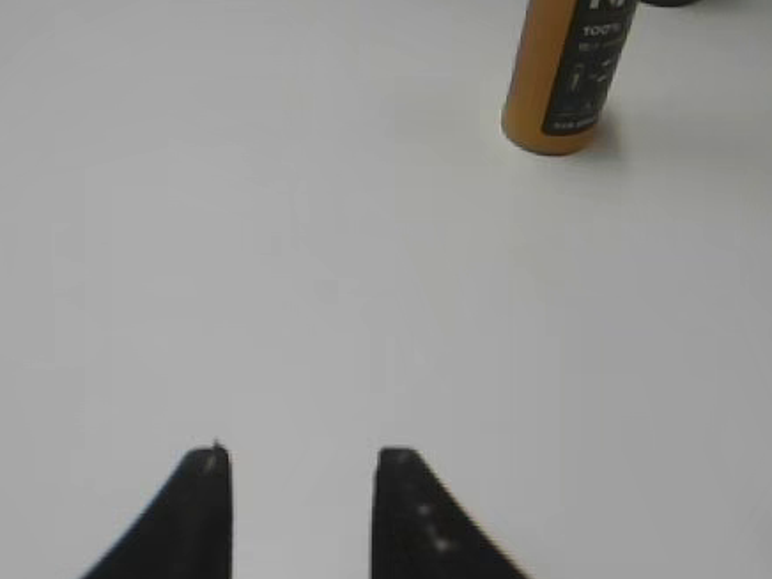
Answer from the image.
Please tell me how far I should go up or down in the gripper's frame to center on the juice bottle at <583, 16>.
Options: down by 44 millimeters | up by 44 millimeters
up by 44 millimeters
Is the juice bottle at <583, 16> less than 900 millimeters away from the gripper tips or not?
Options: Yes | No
Yes
